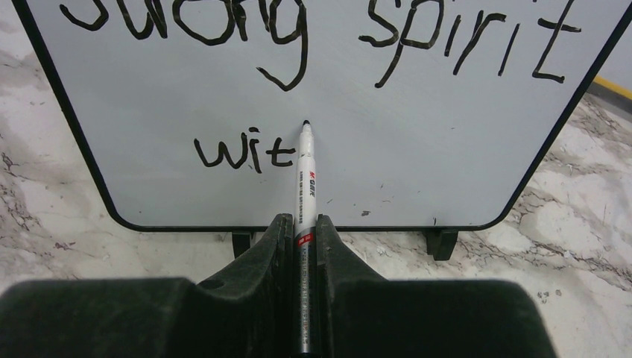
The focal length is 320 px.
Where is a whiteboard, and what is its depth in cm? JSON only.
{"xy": [433, 85], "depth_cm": 18.2}
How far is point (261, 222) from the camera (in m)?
0.24
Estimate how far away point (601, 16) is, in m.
0.17
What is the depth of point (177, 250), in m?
0.26
